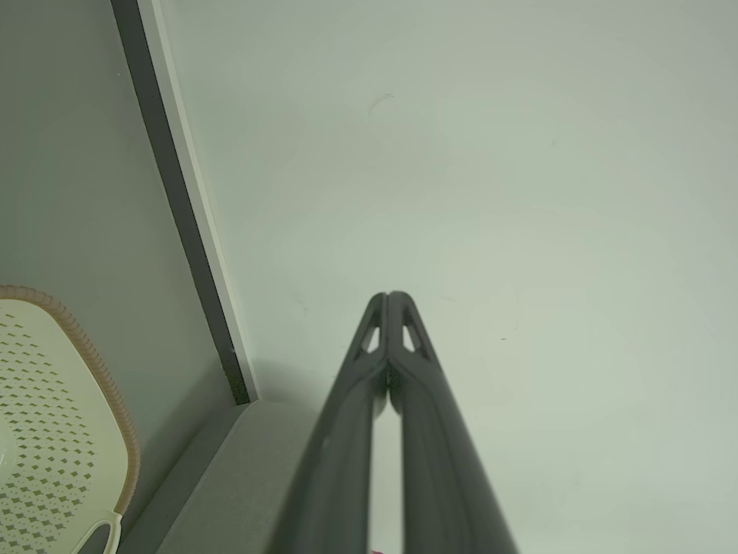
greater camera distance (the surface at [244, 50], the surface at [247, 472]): surface at [247, 472]
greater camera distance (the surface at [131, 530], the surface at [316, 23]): surface at [131, 530]
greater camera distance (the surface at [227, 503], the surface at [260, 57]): surface at [227, 503]
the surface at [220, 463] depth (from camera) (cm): 61.5
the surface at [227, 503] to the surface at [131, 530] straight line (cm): 14.7
